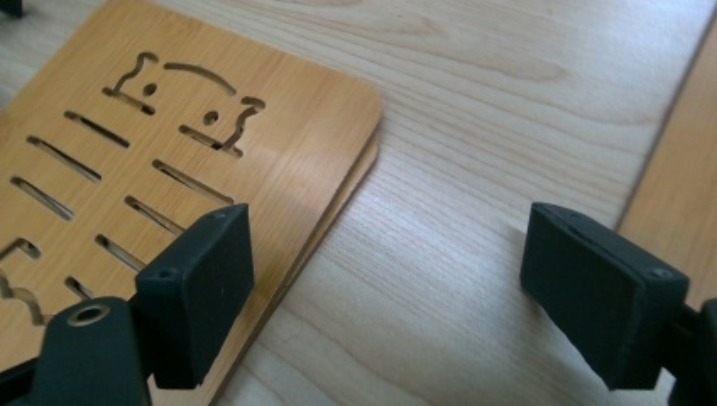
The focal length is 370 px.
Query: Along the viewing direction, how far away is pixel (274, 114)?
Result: Somewhere near 0.125 meters.
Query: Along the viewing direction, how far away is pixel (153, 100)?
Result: Somewhere near 0.135 meters.
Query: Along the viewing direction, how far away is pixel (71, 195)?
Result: Somewhere near 0.125 meters.
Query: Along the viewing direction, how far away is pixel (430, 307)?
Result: Somewhere near 0.103 meters.
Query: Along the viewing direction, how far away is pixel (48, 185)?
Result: Somewhere near 0.128 meters.
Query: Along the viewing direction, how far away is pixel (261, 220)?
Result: Somewhere near 0.111 meters.
